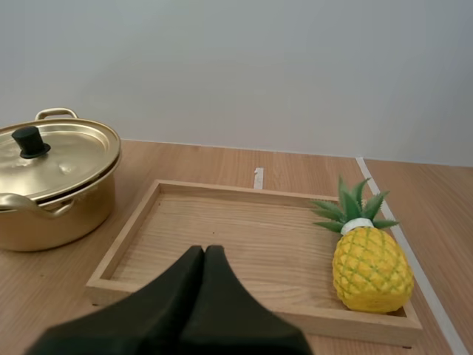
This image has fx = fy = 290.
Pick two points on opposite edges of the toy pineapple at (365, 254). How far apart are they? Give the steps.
Physical size ~ 13.3 cm
Endpoints: (341, 178), (384, 312)
Size in the image = sqrt((384 - 341)**2 + (312 - 178)**2) = 141 px
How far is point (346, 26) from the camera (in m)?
0.38
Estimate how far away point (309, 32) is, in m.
0.38
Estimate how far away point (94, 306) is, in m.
0.24
